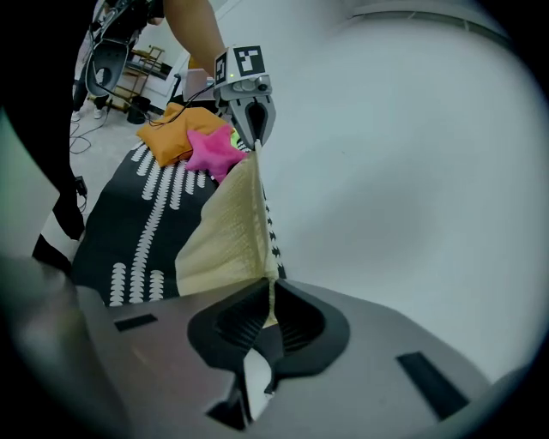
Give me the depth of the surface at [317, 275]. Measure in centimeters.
34.5 centimeters
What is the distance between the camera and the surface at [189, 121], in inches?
22.6 inches
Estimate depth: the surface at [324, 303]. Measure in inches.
2.6 inches
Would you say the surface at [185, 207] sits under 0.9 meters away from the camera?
yes
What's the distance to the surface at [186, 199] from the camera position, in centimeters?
56.4 centimeters
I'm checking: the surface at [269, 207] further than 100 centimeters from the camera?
no
